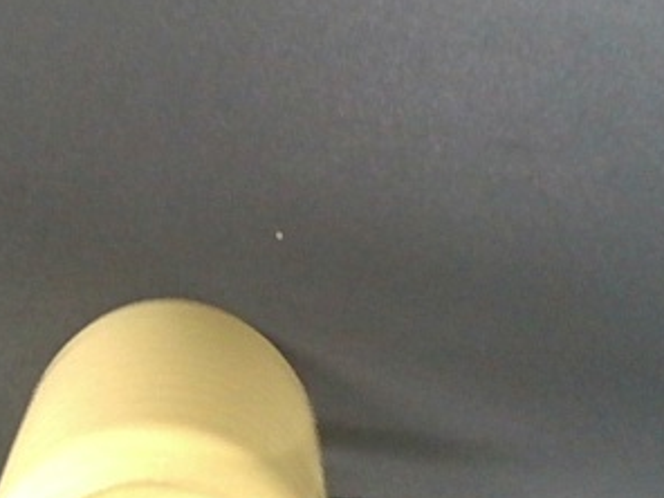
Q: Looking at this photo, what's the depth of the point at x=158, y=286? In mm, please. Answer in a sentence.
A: Along the camera's viewing axis, the point at x=158, y=286 is 212 mm out.
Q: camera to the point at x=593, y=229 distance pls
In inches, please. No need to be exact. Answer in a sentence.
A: The point at x=593, y=229 sits 9 in from the camera.
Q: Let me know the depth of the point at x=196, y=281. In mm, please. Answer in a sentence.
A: In this image, the depth of the point at x=196, y=281 is roughly 213 mm.
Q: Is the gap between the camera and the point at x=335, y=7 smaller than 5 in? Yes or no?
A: No.
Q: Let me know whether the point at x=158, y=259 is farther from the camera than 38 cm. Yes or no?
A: No.
